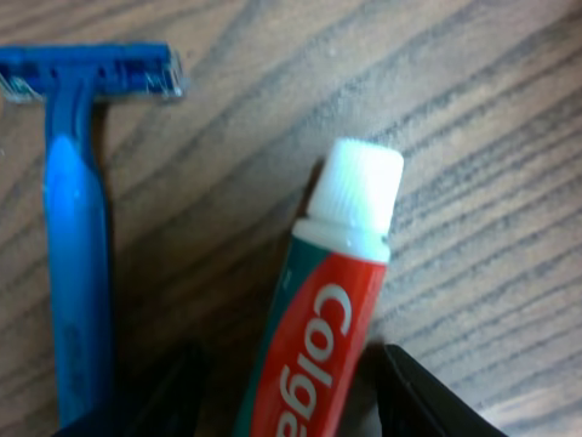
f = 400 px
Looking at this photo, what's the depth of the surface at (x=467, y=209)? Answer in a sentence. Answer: The camera sees the surface at (x=467, y=209) at a depth of 9.8 cm.
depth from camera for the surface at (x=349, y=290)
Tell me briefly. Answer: The depth at the surface at (x=349, y=290) is 7.5 cm.
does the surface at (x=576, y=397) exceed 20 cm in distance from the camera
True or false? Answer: False
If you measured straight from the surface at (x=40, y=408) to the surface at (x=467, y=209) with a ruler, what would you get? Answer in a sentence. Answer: The estimated distance from the surface at (x=467, y=209) to the surface at (x=40, y=408) is 11.8 cm.
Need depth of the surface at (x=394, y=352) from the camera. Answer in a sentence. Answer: The distance between the lens and the surface at (x=394, y=352) is 8.4 cm.
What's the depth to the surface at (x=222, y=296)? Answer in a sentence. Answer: The z-distance from the camera to the surface at (x=222, y=296) is 9.8 cm.
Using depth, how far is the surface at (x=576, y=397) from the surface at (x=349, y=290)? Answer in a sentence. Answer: The surface at (x=576, y=397) and the surface at (x=349, y=290) sit about 7.3 cm from each other.
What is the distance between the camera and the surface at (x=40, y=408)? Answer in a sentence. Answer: From the lens, the surface at (x=40, y=408) is about 9.7 cm away.
